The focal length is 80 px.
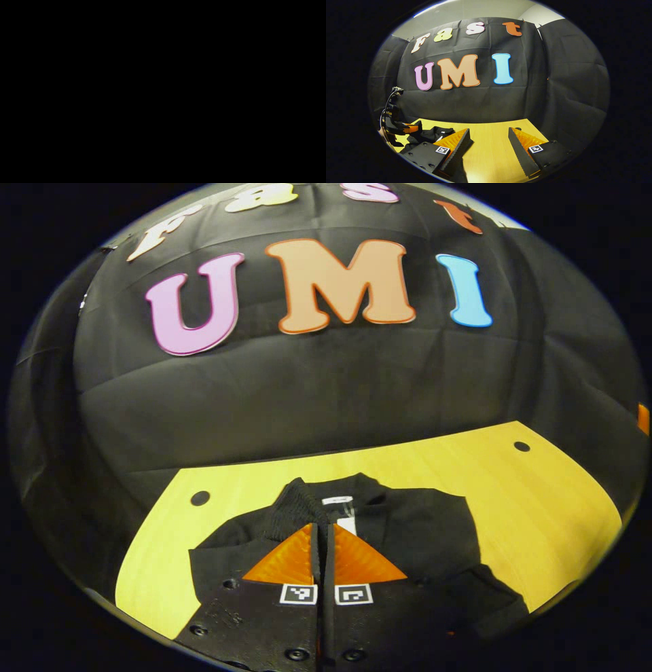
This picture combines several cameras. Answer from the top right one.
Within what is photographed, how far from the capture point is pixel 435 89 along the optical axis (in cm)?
65.1

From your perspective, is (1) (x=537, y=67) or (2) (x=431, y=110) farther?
(2) (x=431, y=110)

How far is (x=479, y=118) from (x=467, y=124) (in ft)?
0.384

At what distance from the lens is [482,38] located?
1.759 feet

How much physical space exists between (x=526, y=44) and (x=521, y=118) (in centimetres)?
76.1

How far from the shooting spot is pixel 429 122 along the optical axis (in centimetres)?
67.1

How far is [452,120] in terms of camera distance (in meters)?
0.719

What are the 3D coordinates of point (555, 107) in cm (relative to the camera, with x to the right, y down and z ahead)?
(59.0, 7.4, 54.0)

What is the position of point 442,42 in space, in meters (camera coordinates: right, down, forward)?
(-0.436, -0.634, 0.544)

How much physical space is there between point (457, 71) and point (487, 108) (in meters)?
0.415

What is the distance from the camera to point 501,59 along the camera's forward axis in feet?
1.896

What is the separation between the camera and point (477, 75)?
2.040 feet

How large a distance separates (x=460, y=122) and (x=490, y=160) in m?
0.514

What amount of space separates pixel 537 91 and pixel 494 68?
16.53 inches

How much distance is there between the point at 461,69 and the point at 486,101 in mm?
352

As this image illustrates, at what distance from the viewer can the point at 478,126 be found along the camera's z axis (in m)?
0.633

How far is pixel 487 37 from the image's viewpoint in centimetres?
53.0

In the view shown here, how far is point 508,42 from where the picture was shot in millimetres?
537

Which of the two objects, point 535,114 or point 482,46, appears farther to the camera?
point 535,114

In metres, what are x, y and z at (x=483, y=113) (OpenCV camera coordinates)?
(-0.032, 0.132, 0.693)
